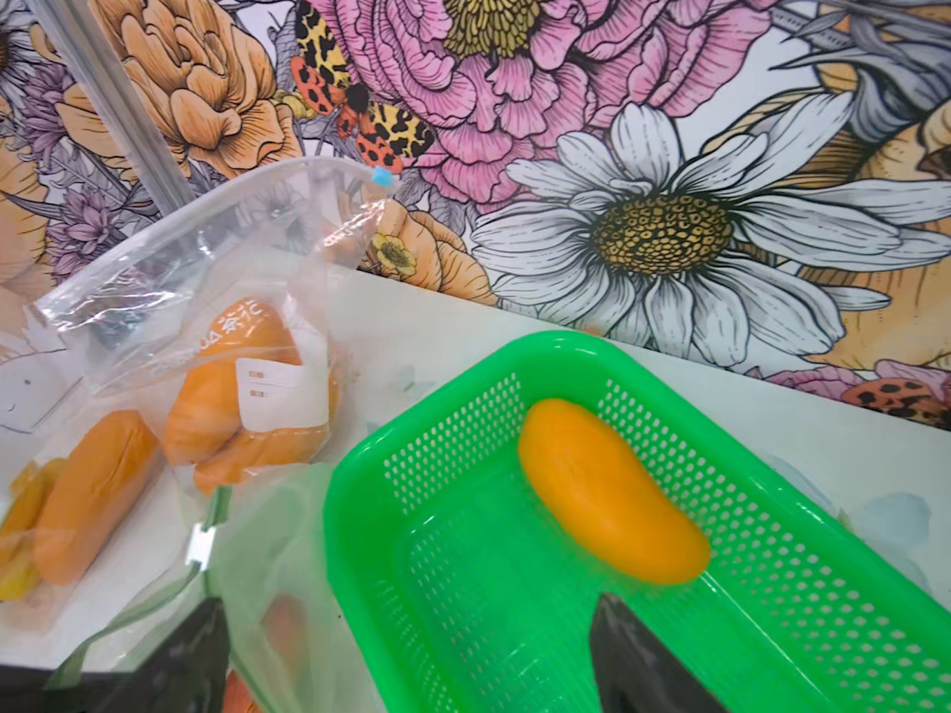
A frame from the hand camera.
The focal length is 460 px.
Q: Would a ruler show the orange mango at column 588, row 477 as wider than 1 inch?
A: yes
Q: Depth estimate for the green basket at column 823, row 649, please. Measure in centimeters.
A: 28.0 centimeters
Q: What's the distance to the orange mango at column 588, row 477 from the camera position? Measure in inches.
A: 13.0 inches
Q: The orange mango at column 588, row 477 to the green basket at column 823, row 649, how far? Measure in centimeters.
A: 15.7 centimeters
